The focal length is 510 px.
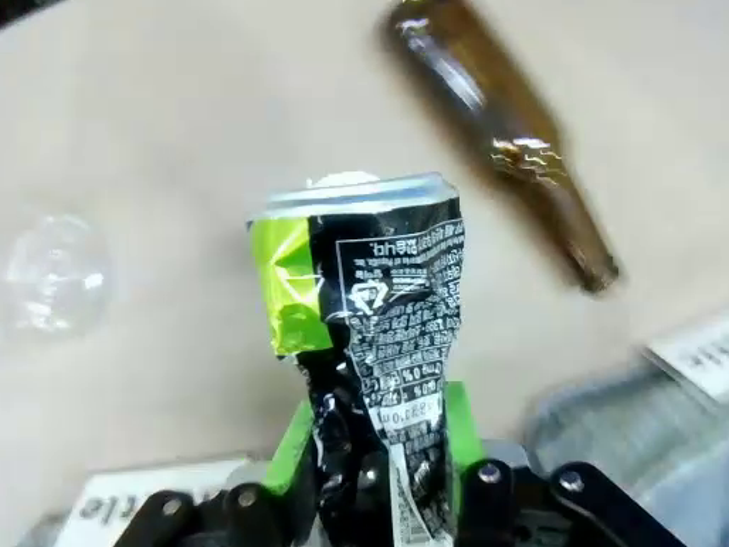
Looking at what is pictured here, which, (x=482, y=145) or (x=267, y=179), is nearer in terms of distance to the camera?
(x=482, y=145)

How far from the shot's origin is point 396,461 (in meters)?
0.120

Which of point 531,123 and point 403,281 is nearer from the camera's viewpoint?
point 403,281

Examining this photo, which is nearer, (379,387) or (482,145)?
(379,387)

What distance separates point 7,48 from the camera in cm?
27.9

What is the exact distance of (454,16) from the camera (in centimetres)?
24.2

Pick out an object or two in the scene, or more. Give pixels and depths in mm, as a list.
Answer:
- crushed black-and-silver can (363,323): 114 mm

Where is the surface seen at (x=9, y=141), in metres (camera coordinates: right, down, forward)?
(-0.236, -0.090, 0.278)

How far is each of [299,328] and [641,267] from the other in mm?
264

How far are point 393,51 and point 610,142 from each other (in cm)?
14.7

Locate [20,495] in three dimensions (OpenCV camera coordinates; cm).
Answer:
(-23.8, 15.2, 27.6)

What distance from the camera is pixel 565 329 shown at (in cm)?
29.3

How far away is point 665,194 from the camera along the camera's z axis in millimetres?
296

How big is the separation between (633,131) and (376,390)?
274 mm

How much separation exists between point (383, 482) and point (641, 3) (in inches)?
14.12

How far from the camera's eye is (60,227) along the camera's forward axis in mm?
280

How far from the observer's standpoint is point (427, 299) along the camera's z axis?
11.6 centimetres

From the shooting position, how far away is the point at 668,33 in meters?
0.296
